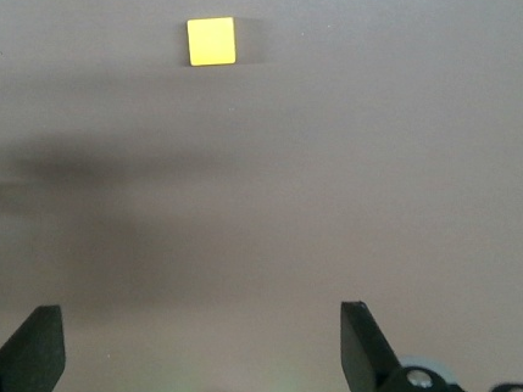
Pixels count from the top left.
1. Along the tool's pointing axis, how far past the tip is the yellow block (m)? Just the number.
0.383
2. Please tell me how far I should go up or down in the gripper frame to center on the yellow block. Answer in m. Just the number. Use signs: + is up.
+0.134
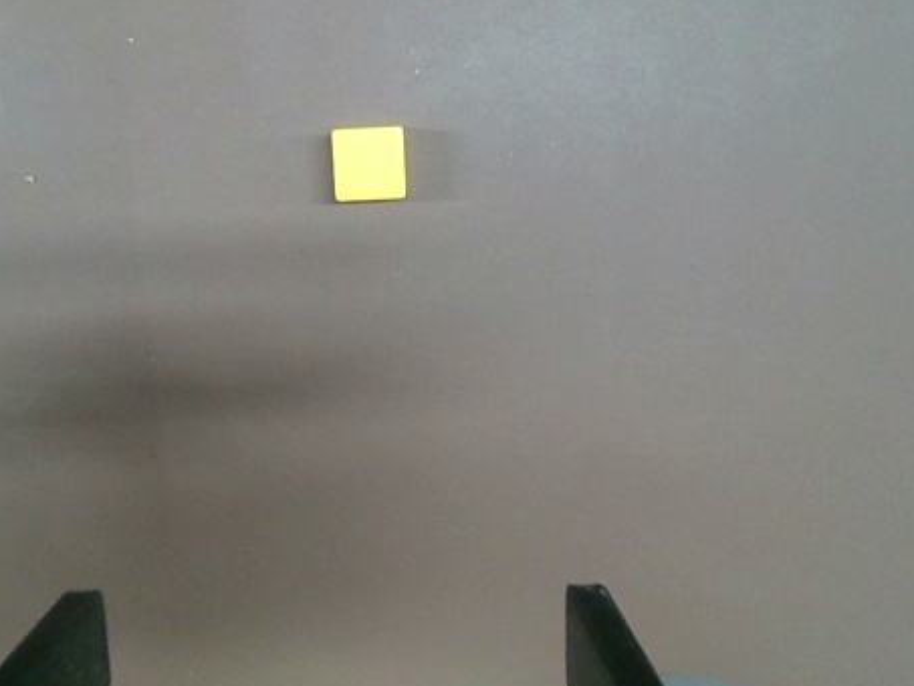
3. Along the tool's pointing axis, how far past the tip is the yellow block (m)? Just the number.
0.410
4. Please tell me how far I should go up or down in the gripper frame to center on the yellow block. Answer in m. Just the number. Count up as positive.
+0.130
